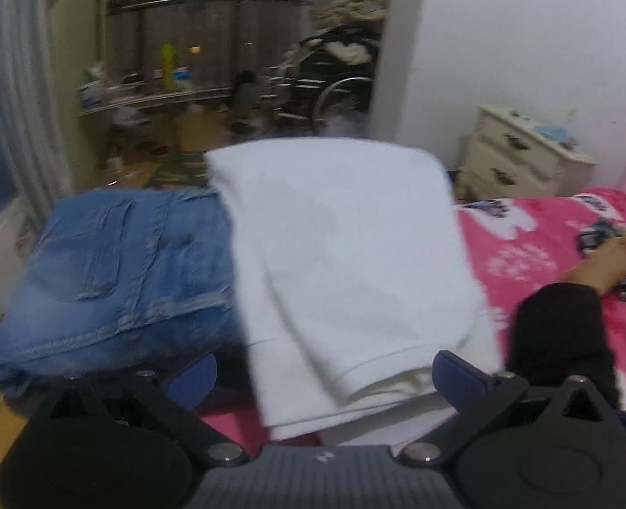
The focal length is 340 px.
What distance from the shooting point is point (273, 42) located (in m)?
2.560

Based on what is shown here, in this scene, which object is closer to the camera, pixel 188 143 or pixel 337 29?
pixel 337 29

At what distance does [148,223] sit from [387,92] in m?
1.667

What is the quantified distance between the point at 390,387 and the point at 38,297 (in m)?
0.312

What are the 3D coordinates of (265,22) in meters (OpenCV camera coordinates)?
(-0.431, -2.045, 2.419)

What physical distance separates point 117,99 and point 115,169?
22.07 inches

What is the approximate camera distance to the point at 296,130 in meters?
2.153

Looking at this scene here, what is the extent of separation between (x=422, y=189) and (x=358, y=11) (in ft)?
5.777

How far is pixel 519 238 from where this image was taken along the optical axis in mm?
602

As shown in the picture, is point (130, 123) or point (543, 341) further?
point (130, 123)

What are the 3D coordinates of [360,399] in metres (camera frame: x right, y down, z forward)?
(0.036, 0.110, 0.237)

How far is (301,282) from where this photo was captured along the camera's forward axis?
27.7 cm

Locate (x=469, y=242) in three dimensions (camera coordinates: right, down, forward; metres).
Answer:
(0.278, -0.024, 0.553)

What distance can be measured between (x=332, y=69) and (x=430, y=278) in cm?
189.6

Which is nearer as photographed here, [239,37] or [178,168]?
[178,168]

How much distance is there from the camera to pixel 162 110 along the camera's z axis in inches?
99.74

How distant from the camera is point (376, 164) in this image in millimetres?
373

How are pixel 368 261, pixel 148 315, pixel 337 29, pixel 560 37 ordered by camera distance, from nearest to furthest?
pixel 148 315, pixel 368 261, pixel 560 37, pixel 337 29

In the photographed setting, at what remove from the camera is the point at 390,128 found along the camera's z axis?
167.3 centimetres

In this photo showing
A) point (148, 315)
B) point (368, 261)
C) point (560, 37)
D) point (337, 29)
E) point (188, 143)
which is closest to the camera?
point (148, 315)

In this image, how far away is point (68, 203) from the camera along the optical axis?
0.309 meters

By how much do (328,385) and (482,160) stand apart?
1.740m

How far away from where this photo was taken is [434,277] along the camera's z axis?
0.961 ft
